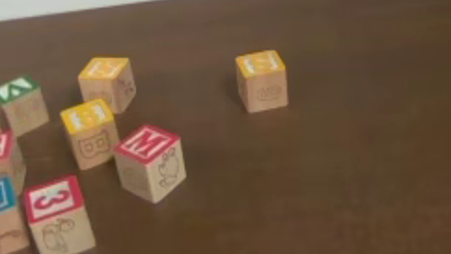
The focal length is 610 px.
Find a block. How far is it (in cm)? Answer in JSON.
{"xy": [54, 210], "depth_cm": 32.6}
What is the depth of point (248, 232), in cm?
33.6
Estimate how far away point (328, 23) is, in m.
0.54
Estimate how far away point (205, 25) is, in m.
0.57
